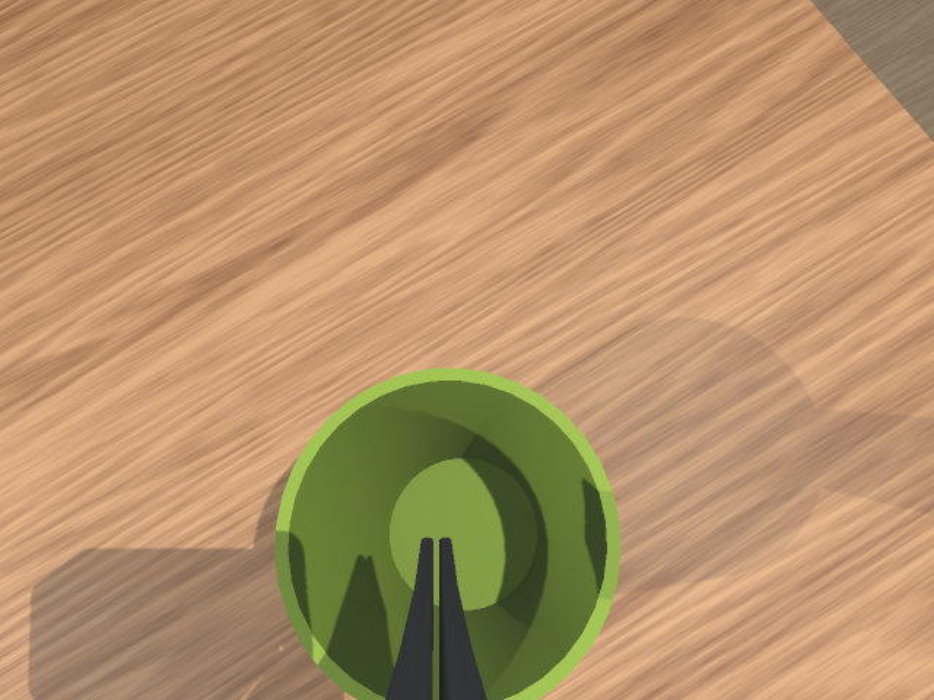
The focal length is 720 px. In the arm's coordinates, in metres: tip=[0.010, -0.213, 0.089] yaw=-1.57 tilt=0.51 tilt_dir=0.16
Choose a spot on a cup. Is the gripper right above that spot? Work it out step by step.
Cup: at (470, 492)
Where the gripper would land: (461, 552)
Offset right in the image ≈ 0.003 m
Offset up in the image ≈ 0.019 m
Image right, in the arm's axes = (cos(yaw), sin(yaw)) = (cos(-1.57), sin(-1.57)) = (0.001, -1.000)
Image up, in the arm's axes = (-sin(yaw), cos(yaw)) = (1.000, 0.001)
Move = offset right × image right + offset up × image up = 0.003 × (0.001, -1.000) + 0.019 × (1.000, 0.001) = (0.019, -0.003) m
Target = tip + move = (0.010, -0.213) + (0.019, -0.003) = (0.029, -0.216) m
Length of the move = √(0.019² + (-0.003)²) = 0.019 m
Lined up (within 0.02 m)? 0.019 < 0.02, so yes
